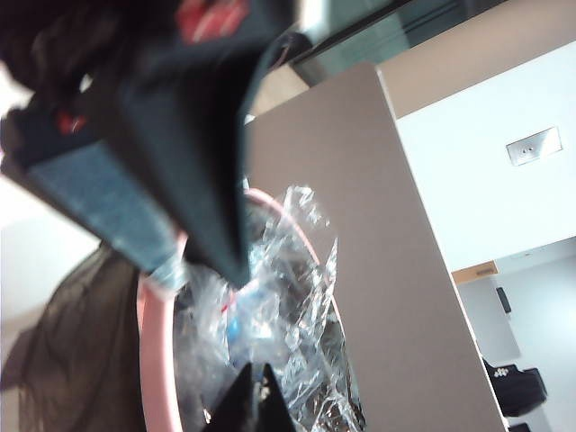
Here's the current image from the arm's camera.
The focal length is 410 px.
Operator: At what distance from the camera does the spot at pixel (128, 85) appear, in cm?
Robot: Roughly 9.8 centimeters.
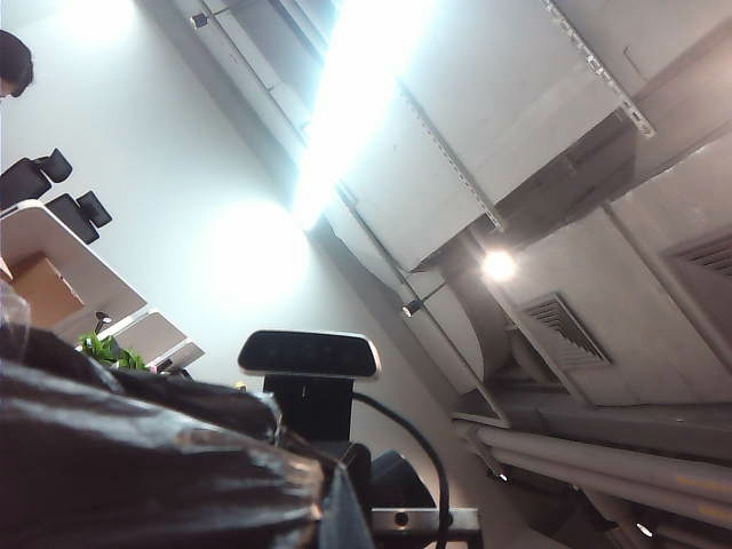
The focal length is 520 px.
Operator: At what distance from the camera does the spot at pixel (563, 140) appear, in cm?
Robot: Roughly 220.3 centimeters.
